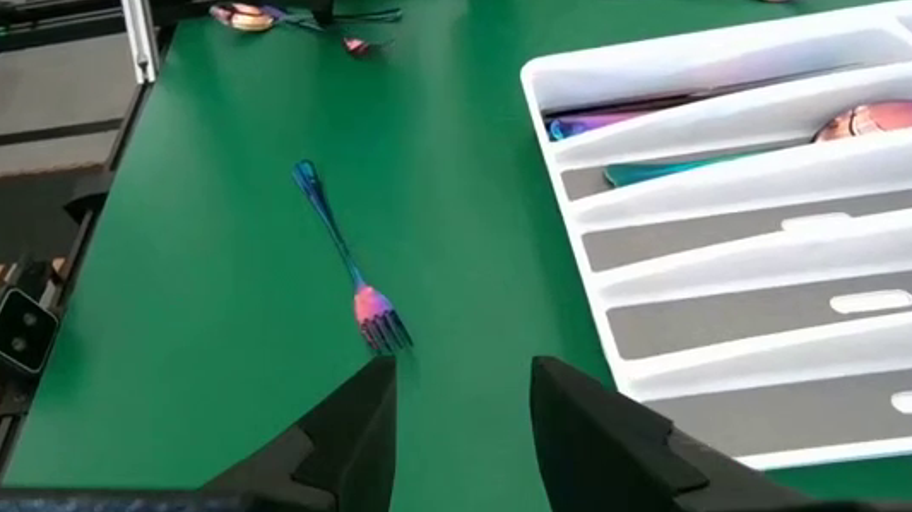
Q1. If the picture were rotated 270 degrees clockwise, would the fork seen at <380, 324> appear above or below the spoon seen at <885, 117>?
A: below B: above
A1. A

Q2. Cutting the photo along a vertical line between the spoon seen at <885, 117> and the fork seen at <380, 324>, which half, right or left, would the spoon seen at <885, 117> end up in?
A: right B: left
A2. A

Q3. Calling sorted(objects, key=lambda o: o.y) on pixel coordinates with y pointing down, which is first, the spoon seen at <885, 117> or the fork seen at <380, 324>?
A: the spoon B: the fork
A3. A

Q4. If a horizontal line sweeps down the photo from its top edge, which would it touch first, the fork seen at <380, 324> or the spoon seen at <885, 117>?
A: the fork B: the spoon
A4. B

